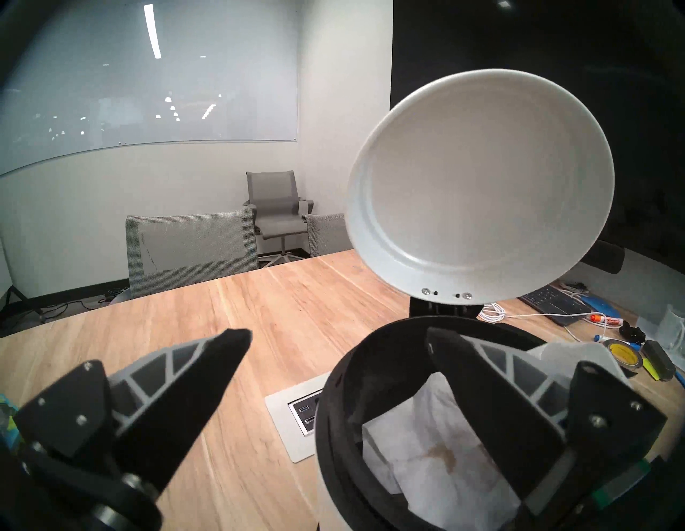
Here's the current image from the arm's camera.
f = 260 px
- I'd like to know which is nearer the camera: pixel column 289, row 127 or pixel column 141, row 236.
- pixel column 141, row 236
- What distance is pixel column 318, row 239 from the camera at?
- 1.00m
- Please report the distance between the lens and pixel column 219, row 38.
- 1.73m
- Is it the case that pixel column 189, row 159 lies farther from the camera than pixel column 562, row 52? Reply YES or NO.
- YES
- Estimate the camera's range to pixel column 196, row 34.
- 1.63m
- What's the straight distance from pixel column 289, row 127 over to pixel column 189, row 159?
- 0.91m
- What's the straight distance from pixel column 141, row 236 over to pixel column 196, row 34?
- 1.93m
